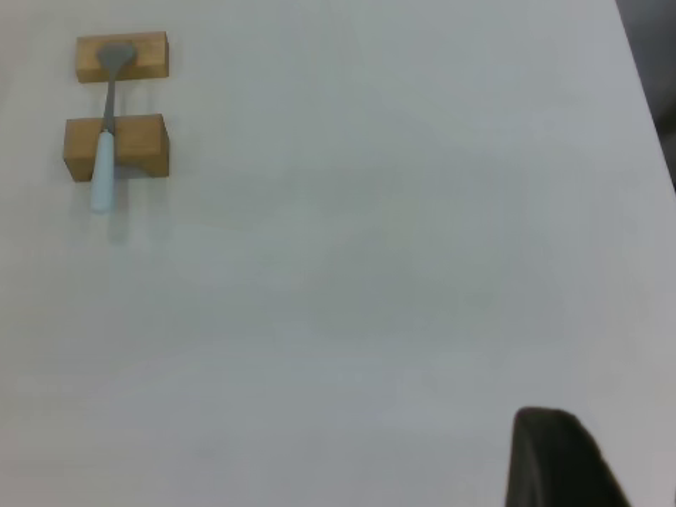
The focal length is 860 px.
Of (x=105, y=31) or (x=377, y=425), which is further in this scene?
(x=105, y=31)

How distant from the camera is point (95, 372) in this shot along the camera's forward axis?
0.515 meters

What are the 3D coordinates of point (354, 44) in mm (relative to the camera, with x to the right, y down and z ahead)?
(12, -155, 639)

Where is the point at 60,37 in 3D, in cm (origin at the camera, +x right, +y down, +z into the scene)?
(-20.6, -16.1, 63.1)

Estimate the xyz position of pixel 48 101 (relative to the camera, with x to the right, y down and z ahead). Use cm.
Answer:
(-20.6, -10.8, 60.4)

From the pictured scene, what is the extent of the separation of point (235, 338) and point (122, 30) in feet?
0.866

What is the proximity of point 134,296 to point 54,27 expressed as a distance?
23.4 cm

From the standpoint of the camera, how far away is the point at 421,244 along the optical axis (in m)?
0.565

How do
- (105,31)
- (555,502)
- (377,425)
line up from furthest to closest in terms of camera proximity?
(105,31) → (377,425) → (555,502)

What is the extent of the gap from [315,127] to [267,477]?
0.803ft

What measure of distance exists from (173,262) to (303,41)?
0.202m

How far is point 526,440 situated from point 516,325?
0.438 metres

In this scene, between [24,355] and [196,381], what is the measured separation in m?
0.106

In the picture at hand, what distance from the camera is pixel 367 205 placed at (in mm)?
577

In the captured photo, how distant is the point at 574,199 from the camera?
0.586m

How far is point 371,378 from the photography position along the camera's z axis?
52.2 centimetres

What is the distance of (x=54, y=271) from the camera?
0.544 metres

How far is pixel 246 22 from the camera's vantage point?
646 mm

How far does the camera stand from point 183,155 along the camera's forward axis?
1.931 ft

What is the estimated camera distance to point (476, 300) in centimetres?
54.9

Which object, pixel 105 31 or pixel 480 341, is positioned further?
pixel 105 31

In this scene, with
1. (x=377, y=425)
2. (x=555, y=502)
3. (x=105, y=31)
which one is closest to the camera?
(x=555, y=502)
